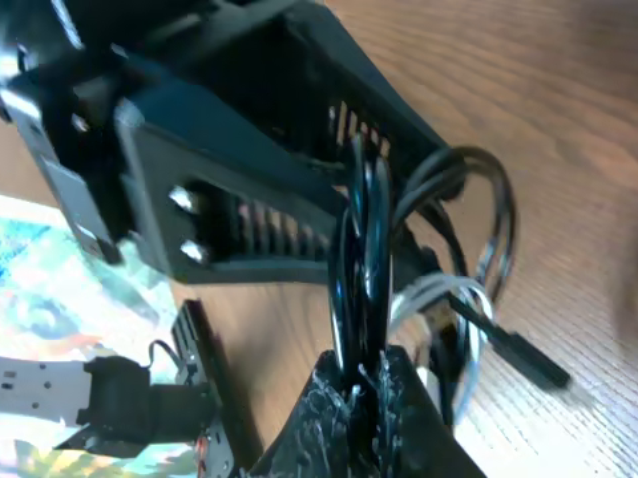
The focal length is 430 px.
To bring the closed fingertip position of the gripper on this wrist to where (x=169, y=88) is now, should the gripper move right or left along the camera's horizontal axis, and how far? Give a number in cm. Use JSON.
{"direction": "left", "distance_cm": 4.4}

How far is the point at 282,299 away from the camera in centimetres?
49.7

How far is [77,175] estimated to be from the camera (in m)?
0.11

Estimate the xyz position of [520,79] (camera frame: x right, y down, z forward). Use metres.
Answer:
(0.150, -0.119, 0.307)

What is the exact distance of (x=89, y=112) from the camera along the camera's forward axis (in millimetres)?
111

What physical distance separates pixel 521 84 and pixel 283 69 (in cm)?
23.1

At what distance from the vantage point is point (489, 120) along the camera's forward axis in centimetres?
32.1

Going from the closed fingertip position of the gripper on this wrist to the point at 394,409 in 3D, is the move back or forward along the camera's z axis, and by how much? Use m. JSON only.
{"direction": "back", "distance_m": 0.023}

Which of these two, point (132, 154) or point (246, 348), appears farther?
point (246, 348)

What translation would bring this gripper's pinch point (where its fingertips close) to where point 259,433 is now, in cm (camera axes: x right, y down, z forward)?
(-6.9, 17.3, 37.0)

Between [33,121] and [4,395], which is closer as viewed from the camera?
[33,121]

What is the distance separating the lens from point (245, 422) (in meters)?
0.49

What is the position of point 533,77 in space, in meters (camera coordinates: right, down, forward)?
(0.155, -0.117, 0.298)

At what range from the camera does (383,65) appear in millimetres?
450

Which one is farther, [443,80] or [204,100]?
[443,80]

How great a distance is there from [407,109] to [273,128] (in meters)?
0.05

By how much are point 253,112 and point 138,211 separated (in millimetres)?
51

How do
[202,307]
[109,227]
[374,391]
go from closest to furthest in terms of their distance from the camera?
[374,391]
[109,227]
[202,307]

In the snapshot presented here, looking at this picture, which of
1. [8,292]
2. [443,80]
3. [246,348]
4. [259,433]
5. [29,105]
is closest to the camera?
[29,105]

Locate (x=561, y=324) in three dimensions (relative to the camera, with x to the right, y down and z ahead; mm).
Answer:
(143, 50, 242)

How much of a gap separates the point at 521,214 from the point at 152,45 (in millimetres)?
243

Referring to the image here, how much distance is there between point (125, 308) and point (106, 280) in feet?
0.29

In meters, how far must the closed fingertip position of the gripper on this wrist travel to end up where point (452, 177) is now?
0.08

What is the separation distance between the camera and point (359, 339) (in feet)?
0.29

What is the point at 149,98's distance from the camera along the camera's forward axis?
4.09 inches

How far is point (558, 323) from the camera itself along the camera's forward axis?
244 mm

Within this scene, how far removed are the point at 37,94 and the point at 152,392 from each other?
16.96 inches
